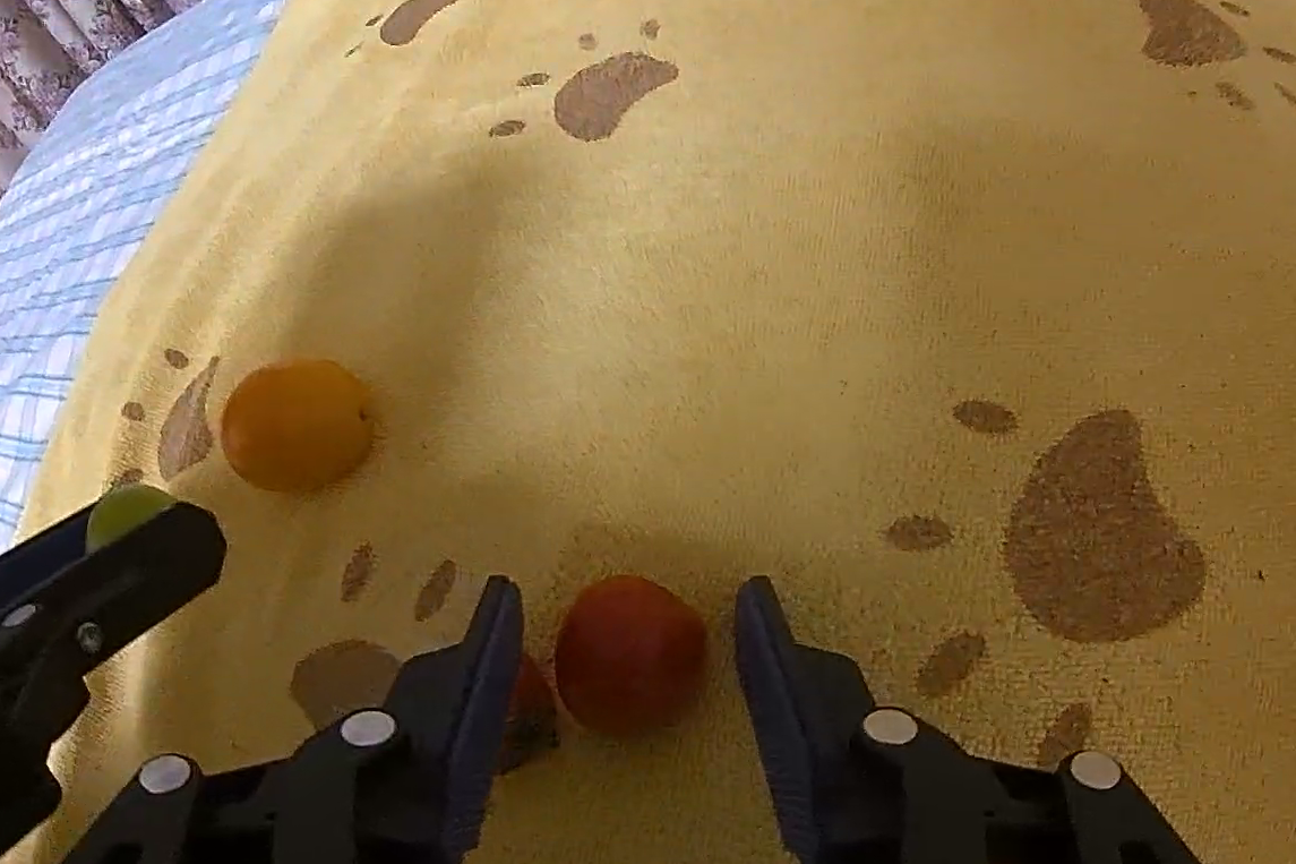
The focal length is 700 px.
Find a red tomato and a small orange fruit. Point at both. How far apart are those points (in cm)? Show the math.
Red tomato: at (633, 644), depth ≈ 11.1 cm
Small orange fruit: at (293, 420), depth ≈ 15.8 cm
Gap across the image ≈ 9.1 cm
Depth gap = 15.8 - 11.1 = 4.7 cm
Total distance = √(gap across the image² + depth gap²) = √(9.1² + 4.7²) = 10.2 cm
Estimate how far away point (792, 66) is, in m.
0.18
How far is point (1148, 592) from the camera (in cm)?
9.4
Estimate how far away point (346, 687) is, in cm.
14.6
